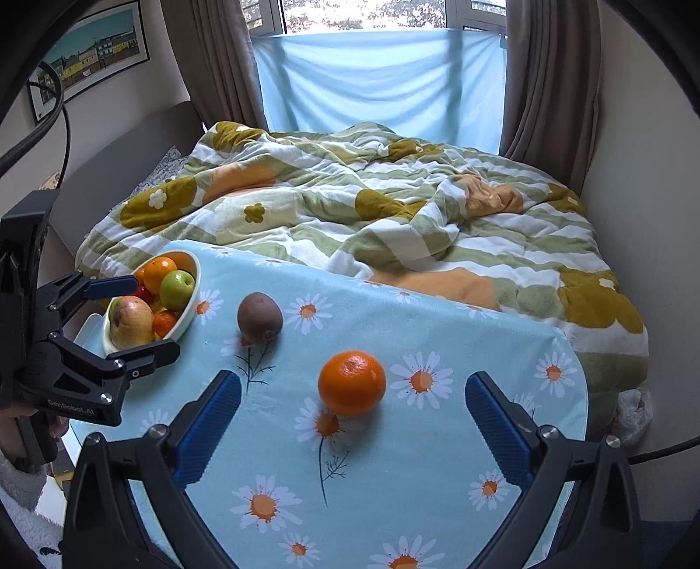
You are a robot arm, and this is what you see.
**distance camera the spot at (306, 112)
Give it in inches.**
49.0 inches.

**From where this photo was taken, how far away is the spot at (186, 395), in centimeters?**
24.8 centimeters.

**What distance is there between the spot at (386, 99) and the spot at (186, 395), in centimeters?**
144.7 centimeters.

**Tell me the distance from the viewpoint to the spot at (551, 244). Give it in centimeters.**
56.7 centimeters.

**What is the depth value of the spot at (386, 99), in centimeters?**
108.3 centimeters.

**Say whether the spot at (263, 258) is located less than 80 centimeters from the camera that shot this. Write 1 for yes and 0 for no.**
1

